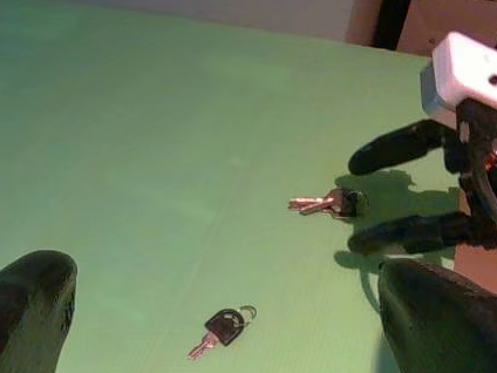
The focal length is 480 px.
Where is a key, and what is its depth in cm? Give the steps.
Position in the image: (227, 323)
Endpoints: (189, 358), (247, 306)
Apparent span = sqrt((247 - 189)^2 + (358 - 306)^2) = 78 px
Actual span: about 5.2 cm
Depth = focal length * actual span / apparent span = 480 * 5.2 / 78 = 32.0 cm
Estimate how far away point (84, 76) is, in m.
0.484
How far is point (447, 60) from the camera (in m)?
0.228
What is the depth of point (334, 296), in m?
0.315
